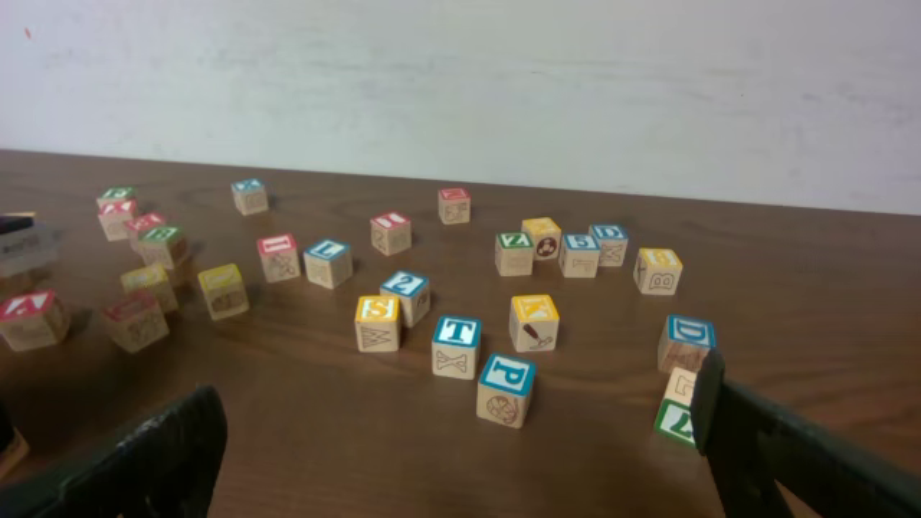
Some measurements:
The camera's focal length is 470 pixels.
What is the current distance between the fingertips and the block at [507, 379]? Answer in cm.
Answer:
19.3 cm
In image terms, is the paler cube at [407, 287] left of the end effector?
Answer:
yes
Figure out the distance from the fingertips to the green-bordered cube at [513, 242]. Answer in cm.
Answer:
33.5 cm
